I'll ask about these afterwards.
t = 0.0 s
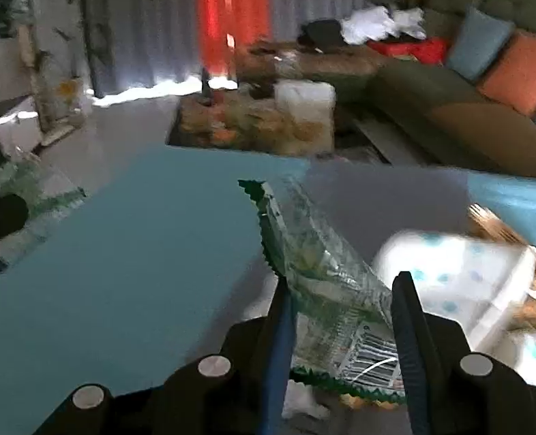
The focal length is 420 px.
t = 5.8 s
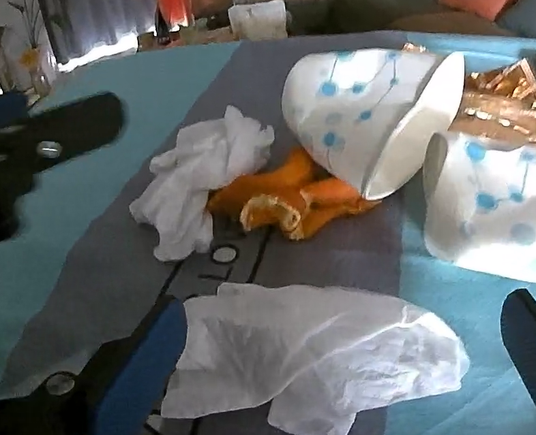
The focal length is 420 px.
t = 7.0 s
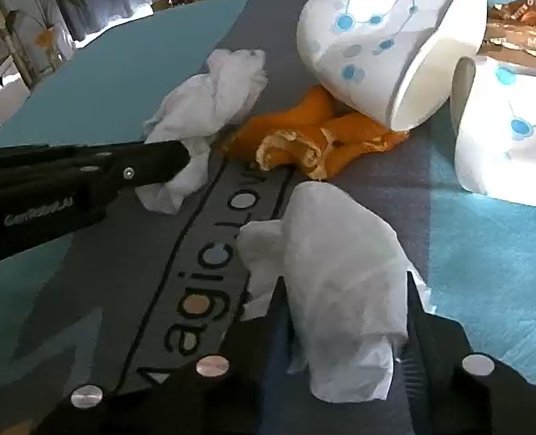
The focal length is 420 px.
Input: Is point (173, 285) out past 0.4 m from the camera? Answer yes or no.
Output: no
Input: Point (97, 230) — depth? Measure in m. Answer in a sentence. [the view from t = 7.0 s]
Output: Along the camera's viewing axis, point (97, 230) is 0.2 m out.
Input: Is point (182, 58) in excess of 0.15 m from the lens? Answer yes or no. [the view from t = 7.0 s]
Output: yes
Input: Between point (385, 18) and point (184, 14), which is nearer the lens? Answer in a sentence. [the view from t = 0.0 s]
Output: Looking at point (184, 14) and point (385, 18), the camera sits closer to point (385, 18).
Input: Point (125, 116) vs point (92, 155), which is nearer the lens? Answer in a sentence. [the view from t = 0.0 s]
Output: Out of point (125, 116) and point (92, 155), closest to the camera is point (92, 155).
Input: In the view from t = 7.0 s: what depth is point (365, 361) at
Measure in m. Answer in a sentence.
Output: Point (365, 361) appears at a camera distance of 0.1 m.
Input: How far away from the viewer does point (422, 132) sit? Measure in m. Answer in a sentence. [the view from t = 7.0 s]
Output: Point (422, 132) has a depth from the camera of 0.2 m.
